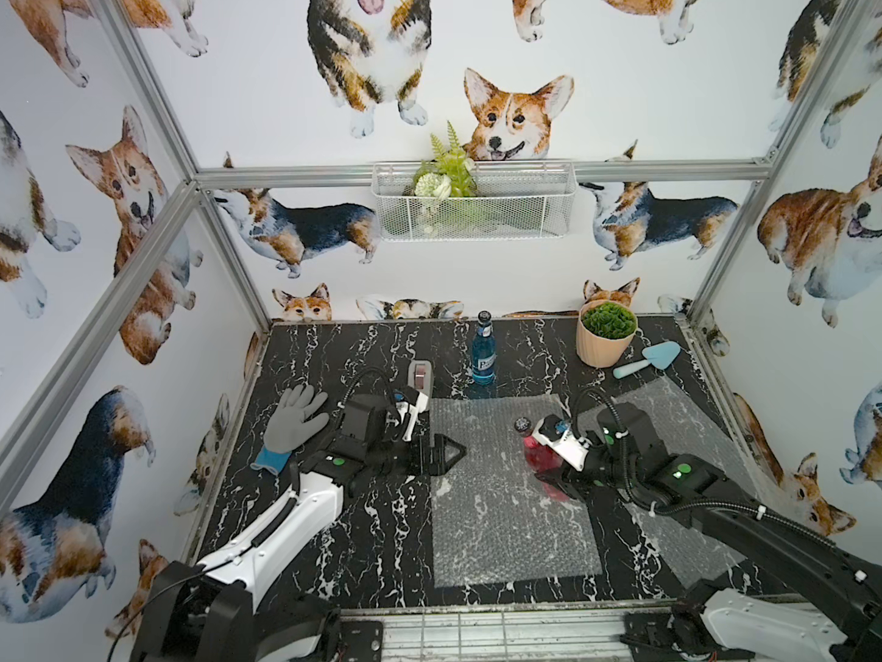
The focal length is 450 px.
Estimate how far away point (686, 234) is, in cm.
109.7
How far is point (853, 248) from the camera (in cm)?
79.4
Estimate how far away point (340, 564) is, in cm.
83.8
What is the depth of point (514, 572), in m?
0.825
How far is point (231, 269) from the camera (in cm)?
109.4
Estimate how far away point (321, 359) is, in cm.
116.3
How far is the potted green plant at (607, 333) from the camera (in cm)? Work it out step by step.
Actual size: about 16.4 cm
Edge pixels: (607, 299), (607, 367)
Apparent size = 367 - 299 = 68 px
Depth = focal length * actual size / apparent size = 450 * 16.4 / 68 = 108.5 cm
